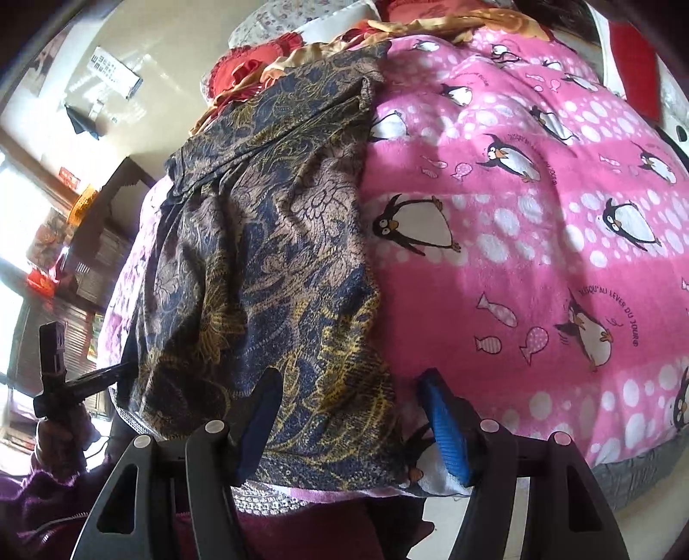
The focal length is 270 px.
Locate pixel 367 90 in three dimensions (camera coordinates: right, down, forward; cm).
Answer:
(2.1, -22.3, 20.8)

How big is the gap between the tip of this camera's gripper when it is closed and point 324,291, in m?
0.052

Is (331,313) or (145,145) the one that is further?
(145,145)

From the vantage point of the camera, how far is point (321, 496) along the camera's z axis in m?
0.102

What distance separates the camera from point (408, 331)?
5.09 inches

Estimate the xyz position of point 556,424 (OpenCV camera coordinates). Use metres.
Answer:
(0.101, 0.058, 0.089)

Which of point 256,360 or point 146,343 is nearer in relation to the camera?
point 256,360

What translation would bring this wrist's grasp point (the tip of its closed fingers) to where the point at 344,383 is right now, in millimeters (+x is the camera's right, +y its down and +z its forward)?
(-2, -4, -22)

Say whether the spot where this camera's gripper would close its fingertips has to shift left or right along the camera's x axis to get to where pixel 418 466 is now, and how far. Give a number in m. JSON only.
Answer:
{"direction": "right", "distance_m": 0.030}

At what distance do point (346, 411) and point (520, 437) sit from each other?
69 mm

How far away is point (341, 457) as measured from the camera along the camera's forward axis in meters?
0.095

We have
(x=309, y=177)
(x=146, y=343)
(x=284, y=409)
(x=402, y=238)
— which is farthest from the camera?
(x=146, y=343)

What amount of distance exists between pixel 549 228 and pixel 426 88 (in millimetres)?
218

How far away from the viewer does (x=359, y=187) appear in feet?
0.617

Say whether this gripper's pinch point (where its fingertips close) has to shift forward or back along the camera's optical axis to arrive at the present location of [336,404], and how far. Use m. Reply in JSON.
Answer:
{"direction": "back", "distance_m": 0.022}

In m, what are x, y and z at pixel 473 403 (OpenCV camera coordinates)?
(0.059, 0.046, 0.109)

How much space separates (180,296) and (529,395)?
321 millimetres

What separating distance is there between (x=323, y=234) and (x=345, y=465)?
0.469 ft

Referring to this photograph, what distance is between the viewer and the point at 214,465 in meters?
0.056

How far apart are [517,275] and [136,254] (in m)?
0.599

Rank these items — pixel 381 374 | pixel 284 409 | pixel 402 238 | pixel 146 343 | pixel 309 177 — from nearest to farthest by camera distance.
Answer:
1. pixel 381 374
2. pixel 284 409
3. pixel 402 238
4. pixel 309 177
5. pixel 146 343

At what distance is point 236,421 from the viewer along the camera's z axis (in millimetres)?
74

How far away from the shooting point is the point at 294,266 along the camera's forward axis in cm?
18.9

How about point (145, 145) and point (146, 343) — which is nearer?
point (146, 343)

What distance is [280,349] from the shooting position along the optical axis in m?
0.156

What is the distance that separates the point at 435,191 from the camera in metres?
0.166

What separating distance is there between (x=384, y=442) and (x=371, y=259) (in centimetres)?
10.0
